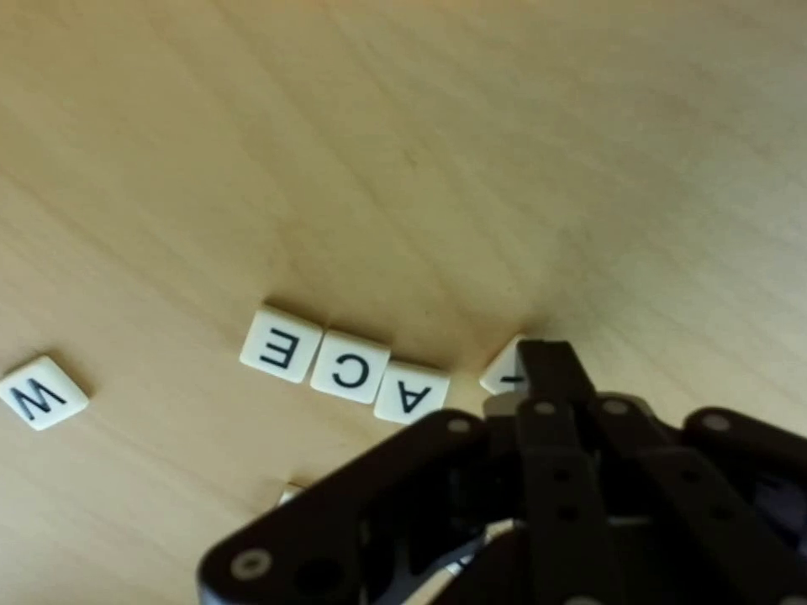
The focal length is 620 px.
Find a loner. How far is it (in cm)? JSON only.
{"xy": [39, 392], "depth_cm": 17.4}
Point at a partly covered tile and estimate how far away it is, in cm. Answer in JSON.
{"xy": [504, 369], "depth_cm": 17.6}
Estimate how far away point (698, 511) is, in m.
0.089
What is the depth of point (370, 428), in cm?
18.6
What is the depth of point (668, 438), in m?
0.123
